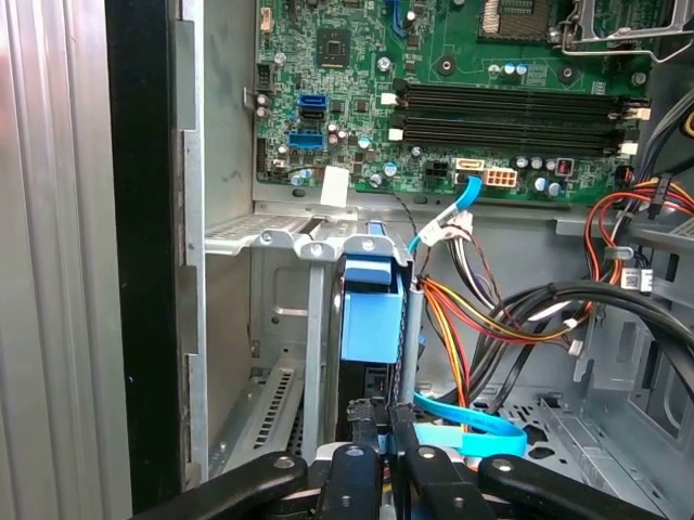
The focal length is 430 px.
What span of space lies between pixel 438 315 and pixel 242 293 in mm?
133

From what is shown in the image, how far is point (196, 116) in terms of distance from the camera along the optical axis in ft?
0.447

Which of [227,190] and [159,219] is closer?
[159,219]

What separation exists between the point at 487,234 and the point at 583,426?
150 millimetres

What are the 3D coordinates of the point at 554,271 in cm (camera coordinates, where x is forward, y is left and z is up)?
(30.8, -15.0, -0.4)

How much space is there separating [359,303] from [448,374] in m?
0.195

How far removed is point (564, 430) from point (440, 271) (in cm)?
13.3

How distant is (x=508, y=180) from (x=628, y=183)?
7.6 centimetres

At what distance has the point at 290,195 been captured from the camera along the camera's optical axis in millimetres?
296

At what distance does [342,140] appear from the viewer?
0.280 metres

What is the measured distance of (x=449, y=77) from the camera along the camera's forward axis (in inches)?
10.65

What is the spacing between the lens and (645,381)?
30.7 cm

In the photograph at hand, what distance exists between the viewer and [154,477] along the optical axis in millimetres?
156

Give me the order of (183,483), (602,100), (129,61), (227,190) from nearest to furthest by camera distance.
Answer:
(129,61)
(183,483)
(227,190)
(602,100)

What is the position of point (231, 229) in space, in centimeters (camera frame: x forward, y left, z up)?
(20.0, 5.4, 1.7)

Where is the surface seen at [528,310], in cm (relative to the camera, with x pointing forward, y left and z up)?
(25.8, -11.0, -2.7)

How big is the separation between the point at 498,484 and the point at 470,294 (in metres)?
0.204

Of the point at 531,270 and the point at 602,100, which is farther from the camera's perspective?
the point at 531,270

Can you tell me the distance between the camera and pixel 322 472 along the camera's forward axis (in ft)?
0.359

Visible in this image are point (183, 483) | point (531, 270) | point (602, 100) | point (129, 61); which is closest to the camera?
point (129, 61)

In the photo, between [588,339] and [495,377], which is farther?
[495,377]

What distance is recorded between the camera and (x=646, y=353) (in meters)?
0.304

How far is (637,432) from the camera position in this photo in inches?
10.06
